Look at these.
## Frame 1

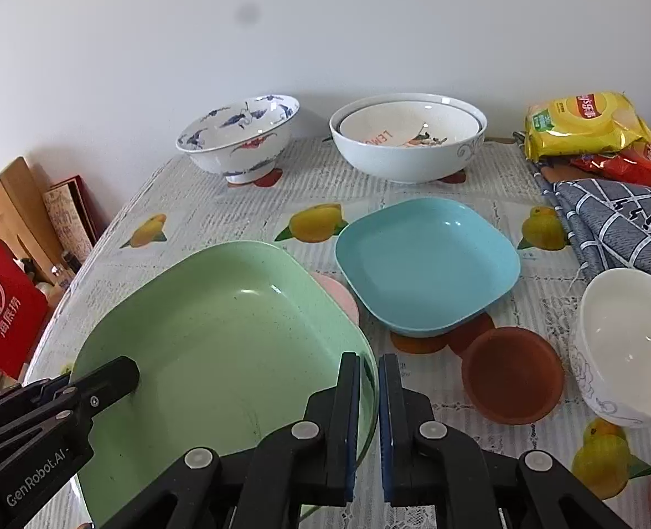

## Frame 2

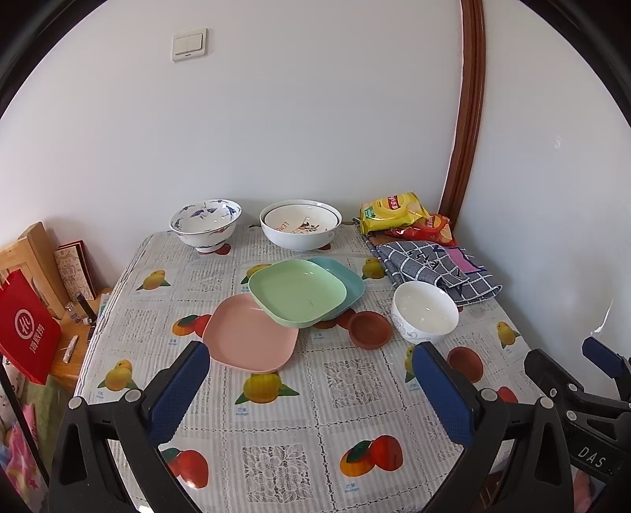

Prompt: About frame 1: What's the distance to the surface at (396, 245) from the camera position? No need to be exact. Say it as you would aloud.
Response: Thirty-two centimetres.

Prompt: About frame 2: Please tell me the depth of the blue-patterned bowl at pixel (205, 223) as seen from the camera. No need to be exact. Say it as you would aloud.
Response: Fifty-nine centimetres.

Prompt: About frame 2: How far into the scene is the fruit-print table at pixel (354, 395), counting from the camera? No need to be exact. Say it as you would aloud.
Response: Thirty-one centimetres.

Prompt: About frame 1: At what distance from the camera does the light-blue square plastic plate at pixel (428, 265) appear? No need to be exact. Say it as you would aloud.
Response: Twenty-nine centimetres.

